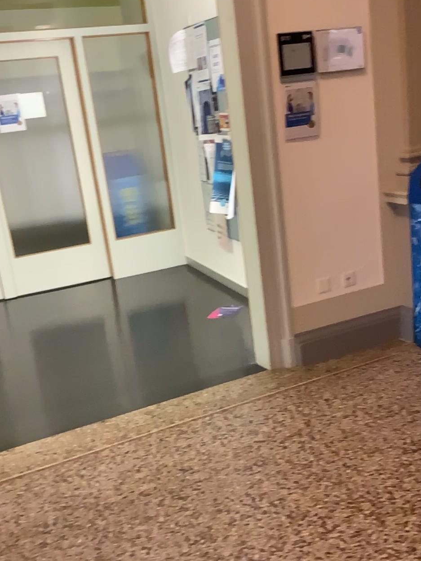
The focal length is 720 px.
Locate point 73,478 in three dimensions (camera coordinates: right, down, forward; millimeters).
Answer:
(-592, 856, 3135)

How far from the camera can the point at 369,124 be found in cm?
403

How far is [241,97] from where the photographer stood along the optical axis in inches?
144

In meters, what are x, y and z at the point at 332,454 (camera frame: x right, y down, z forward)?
(0.53, 0.75, 3.05)

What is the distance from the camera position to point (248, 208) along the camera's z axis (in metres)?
3.81

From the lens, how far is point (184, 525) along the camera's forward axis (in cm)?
269

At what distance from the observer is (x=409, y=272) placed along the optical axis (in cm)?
408

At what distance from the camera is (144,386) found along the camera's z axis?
159 inches

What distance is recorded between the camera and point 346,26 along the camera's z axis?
12.6ft

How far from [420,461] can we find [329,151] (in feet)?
5.91

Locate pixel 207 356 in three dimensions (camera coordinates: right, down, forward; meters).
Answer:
(-0.01, 0.47, 4.38)

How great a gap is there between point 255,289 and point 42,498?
1574 mm

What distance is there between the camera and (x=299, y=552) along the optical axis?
2.44 metres

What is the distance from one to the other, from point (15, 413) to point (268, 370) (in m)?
1.39

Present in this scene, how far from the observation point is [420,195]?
3.78 metres

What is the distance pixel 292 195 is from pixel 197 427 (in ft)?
4.41
